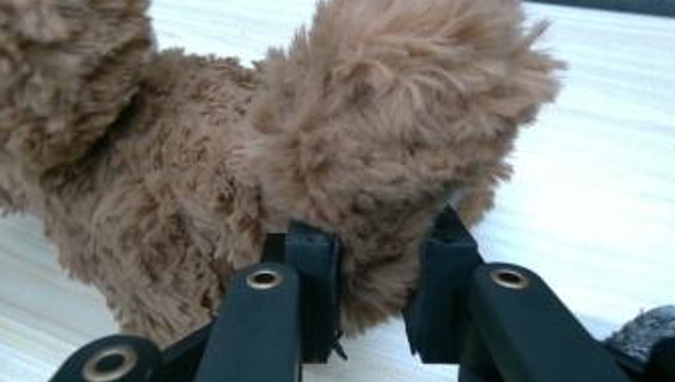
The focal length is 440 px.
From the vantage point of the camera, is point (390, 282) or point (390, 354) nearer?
point (390, 282)

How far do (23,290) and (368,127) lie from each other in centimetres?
28.4

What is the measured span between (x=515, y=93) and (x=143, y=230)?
0.105 meters

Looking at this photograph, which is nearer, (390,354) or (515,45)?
(515,45)

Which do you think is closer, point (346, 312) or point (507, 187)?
point (346, 312)

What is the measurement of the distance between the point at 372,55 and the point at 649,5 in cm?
170.3

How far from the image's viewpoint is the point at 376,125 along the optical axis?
0.247 ft

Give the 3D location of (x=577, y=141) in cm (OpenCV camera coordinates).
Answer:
(16.0, -3.3, 29.4)

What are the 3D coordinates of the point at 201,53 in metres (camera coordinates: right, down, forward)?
(-0.121, -0.122, 0.381)

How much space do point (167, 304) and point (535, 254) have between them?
7.97 inches

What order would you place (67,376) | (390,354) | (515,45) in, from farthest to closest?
(390,354) → (515,45) → (67,376)

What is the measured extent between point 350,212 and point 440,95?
0.026 metres

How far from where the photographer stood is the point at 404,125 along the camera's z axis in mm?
74

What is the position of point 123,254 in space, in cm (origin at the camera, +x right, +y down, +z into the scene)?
(-6.4, 1.9, 12.9)

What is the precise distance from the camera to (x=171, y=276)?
0.130 m

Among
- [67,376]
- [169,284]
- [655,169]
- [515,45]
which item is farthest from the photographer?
[655,169]

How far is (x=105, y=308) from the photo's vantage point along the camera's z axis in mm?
252

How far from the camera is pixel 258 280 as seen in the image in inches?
2.88

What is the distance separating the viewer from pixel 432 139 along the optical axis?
7.5cm

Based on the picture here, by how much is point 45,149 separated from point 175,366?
0.325ft

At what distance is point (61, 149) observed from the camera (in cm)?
13.1

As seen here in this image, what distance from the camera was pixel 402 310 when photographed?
0.090m

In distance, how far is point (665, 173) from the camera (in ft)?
0.904
